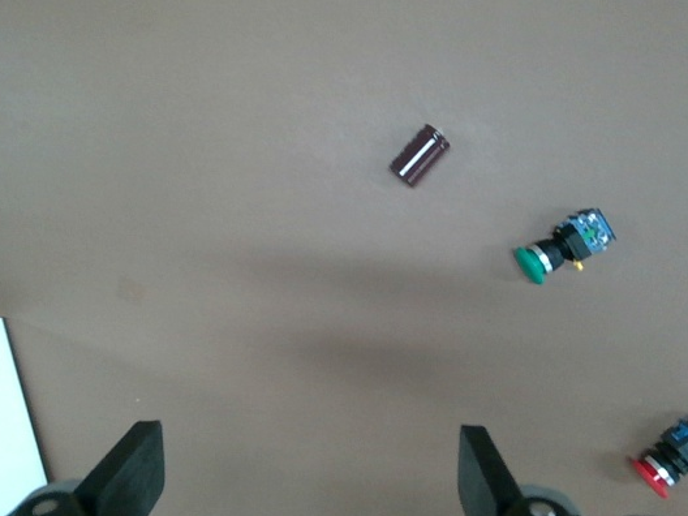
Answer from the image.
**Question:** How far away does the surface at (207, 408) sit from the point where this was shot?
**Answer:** 52.4 centimeters.

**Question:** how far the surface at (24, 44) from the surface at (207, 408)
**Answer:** 41.1 centimeters.

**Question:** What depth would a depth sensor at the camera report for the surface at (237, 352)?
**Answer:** 51.2 centimeters.

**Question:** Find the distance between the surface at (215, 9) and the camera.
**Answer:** 47.4 centimeters.

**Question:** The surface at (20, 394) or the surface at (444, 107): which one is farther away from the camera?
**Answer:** The surface at (20, 394).

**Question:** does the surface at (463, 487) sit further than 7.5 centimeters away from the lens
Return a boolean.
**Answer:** True

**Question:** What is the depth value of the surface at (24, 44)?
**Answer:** 50.1 centimeters.

